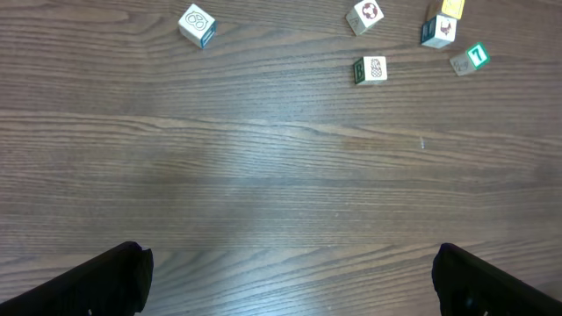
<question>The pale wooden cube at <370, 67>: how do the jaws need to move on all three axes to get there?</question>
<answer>Right: 11.1 centimeters, then up: 1.8 centimeters, then forward: 30.2 centimeters.</answer>
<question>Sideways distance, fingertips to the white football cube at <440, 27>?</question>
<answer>Right: 21.1 centimeters.</answer>
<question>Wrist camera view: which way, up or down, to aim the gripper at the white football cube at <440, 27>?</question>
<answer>Up.</answer>
